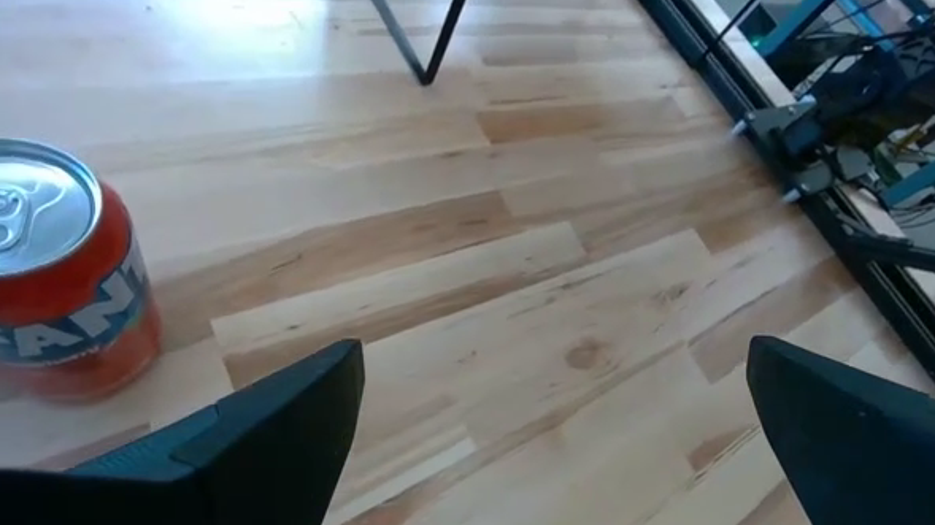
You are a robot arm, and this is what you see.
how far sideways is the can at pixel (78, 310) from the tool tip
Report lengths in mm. 165 millimeters left
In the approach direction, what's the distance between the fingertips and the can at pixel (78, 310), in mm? approximately 69 millimeters
